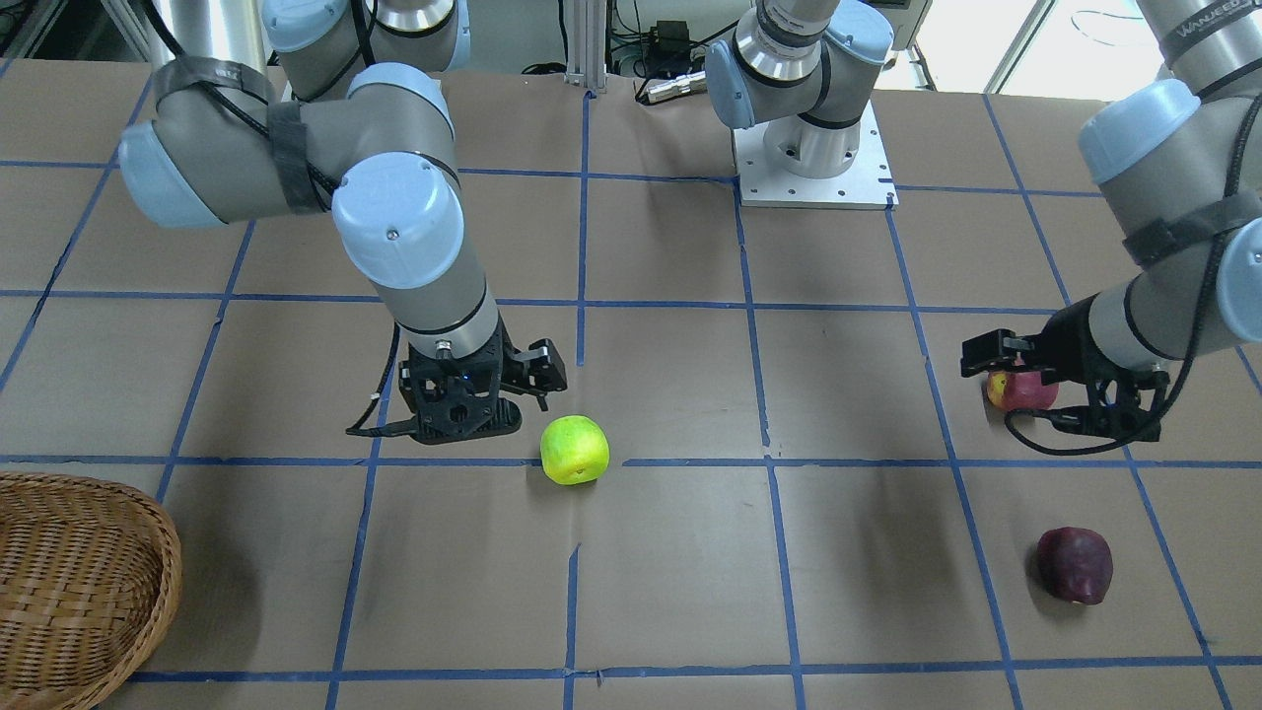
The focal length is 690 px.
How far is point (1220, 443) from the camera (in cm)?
90.6
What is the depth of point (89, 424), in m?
0.846
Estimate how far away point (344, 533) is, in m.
0.797
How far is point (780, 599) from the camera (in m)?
0.781
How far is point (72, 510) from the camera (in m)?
0.756
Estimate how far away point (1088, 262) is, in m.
1.050
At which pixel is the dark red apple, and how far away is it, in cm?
(1077, 563), 75.1 cm
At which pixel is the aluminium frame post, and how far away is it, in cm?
(585, 20), 108.8 cm
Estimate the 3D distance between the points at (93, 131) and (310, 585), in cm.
85.7
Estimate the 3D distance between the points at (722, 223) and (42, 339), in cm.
94.3
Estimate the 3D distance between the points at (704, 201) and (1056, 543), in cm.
66.1
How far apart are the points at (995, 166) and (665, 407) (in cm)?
73.1
